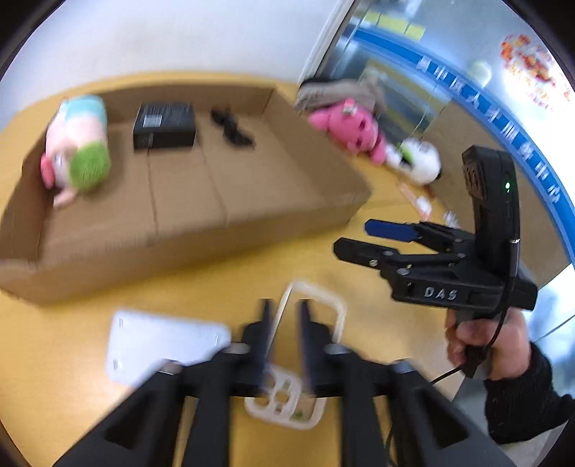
What is the depth value of the black box located at (164, 125) (centimetres)? No need to be exact.
=> 25 cm
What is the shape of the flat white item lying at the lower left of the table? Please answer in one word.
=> Rectangular
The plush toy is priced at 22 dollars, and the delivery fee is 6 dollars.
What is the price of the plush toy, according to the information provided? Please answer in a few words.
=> 22 dollars
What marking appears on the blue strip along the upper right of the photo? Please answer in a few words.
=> Small white marks
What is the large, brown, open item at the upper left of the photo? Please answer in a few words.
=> A shallow cardboard box
How far does the camera sit from the white plush located at (420, 161) (centimetres)? No need to be exact.
=> 51 cm
How far is the pink plush located at (348, 125) from me, looking through this camera (centimetres)? No need to be exact.
=> 46 cm
